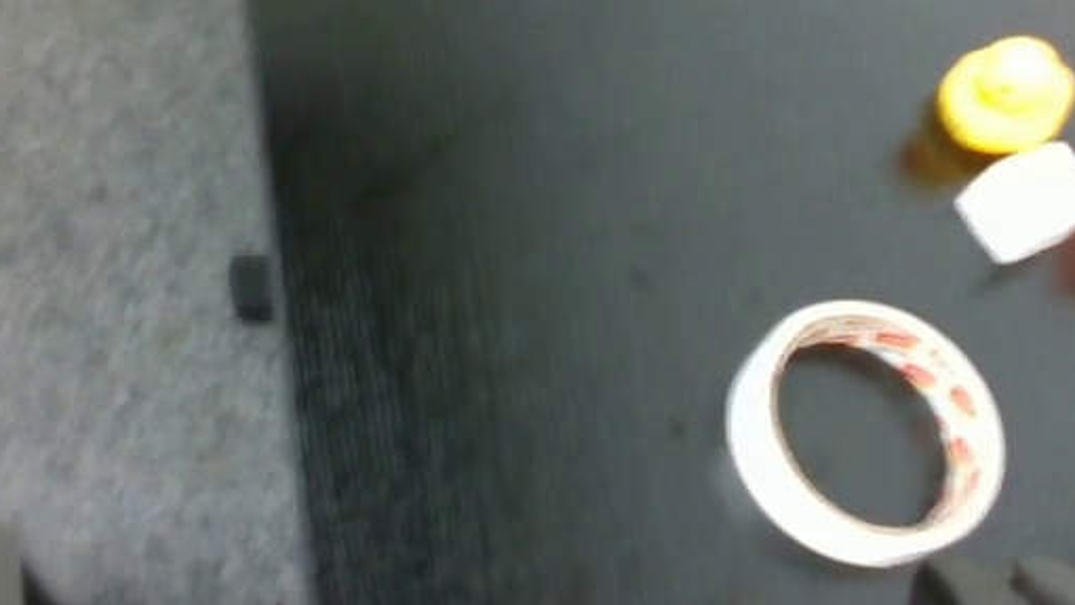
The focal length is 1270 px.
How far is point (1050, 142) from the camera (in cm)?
51.8
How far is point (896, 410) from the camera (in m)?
0.47
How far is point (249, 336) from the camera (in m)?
1.13
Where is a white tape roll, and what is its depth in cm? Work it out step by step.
Pixel: (865, 435)
Opposite edges: (767, 337), (964, 534)
Span in pixels = √((964 - 767)² + (534 - 337)²) = 279 px
Physical span ≈ 9.1 cm
Distance from the camera = focal length × physical span / span in pixels = 1270 × 9.1 / 279 = 41.4 cm
